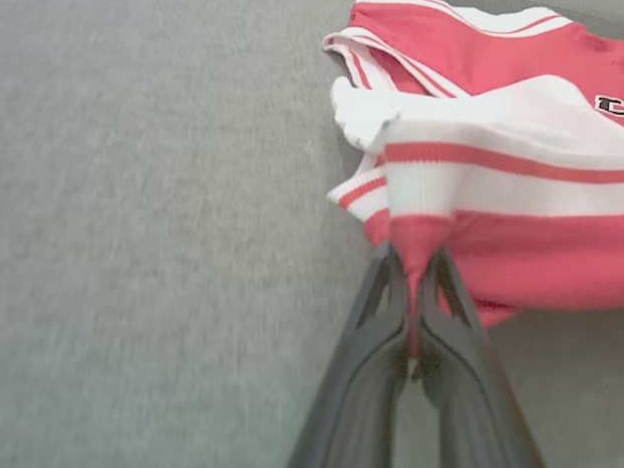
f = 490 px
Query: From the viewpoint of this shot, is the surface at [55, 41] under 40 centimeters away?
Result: yep
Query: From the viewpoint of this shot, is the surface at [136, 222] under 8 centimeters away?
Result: nope
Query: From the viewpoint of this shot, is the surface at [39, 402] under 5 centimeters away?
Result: nope
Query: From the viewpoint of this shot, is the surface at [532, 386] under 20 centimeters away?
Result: yep
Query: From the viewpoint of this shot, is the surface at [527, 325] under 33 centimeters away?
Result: yep
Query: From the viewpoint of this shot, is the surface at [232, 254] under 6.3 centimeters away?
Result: nope
